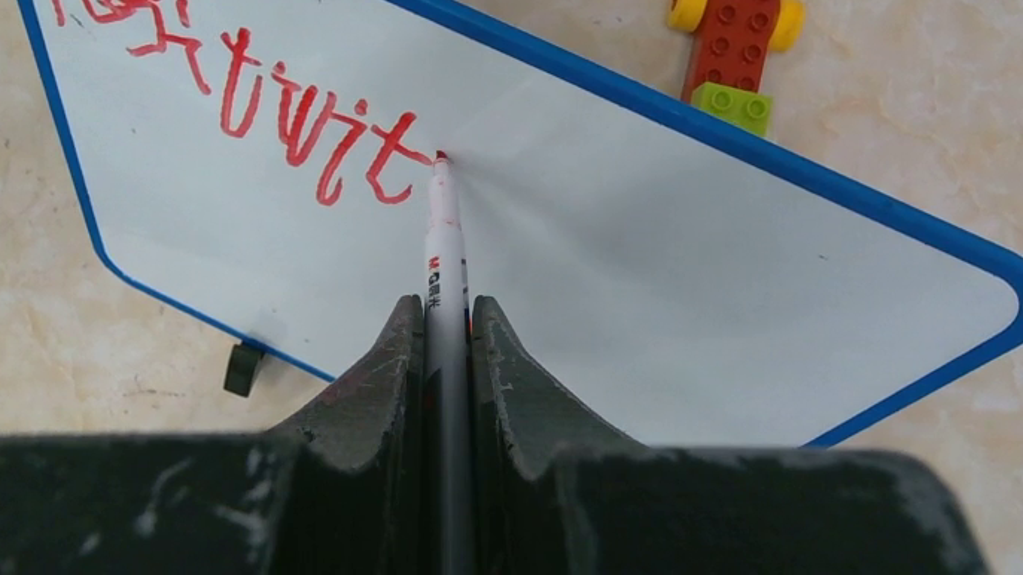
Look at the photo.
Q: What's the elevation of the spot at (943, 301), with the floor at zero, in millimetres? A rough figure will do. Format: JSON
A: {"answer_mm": 170}
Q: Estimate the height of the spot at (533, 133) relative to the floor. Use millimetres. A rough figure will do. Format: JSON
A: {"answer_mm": 167}
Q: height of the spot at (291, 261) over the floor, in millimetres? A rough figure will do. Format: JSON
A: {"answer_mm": 74}
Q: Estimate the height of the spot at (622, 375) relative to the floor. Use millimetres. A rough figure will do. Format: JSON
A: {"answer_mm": 102}
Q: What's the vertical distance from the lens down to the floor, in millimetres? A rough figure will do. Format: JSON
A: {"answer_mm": 337}
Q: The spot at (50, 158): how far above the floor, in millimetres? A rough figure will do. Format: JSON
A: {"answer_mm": 0}
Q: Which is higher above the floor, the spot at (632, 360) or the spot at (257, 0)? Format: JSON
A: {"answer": "spot at (257, 0)"}
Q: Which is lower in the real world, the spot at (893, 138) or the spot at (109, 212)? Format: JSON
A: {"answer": "spot at (893, 138)"}
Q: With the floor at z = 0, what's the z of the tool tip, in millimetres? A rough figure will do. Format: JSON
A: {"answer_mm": 187}
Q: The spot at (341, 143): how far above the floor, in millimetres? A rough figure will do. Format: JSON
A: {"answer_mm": 134}
